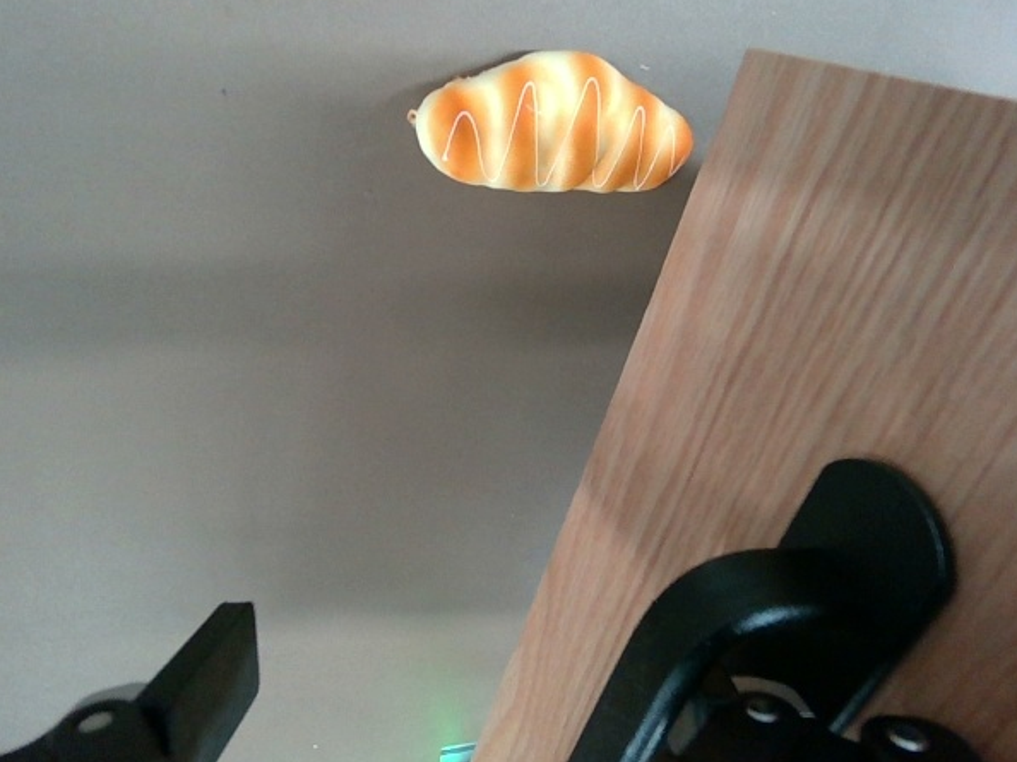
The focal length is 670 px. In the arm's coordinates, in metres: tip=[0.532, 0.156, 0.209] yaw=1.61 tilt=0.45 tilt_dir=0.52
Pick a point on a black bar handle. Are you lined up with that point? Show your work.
Black bar handle: at (766, 631)
Going straight down, the gripper lands at: (377, 253)
Error right in the image ≈ 0.047 m
Error up in the image ≈ 0.033 m, after correcting for the viewing angle (in raw pixels, the point is below the landing spot)
Image right, in the arm's axes = (cos(yaw), sin(yaw)) = (cos(1.61), sin(1.61)) = (-0.039, 0.999)
Image up, in the arm's axes = (-sin(yaw), cos(yaw)) = (-0.999, -0.039)
Move = error right × image right + error up × image up = 0.047 × (-0.039, 0.999) + 0.033 × (-0.999, -0.039) = (-0.035, 0.046) m
New position = tip + move = (0.532, 0.156) + (-0.035, 0.046) = (0.497, 0.202) m
Length of the move = √((-0.035)² + 0.046²) = 0.058 m
Lined up (within 0.02 m)? 0.058 ≥ 0.02, so no
